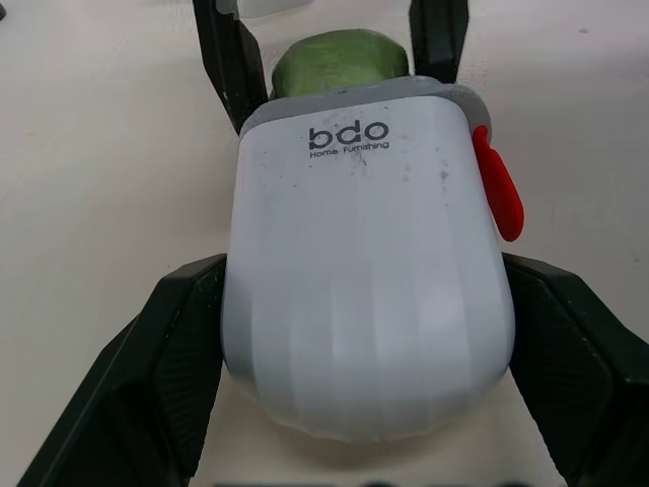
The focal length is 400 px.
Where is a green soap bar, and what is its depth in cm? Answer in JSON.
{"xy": [337, 60], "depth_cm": 11.6}
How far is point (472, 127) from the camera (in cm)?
10.6
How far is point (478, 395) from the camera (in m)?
0.07
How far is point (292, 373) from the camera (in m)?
0.07
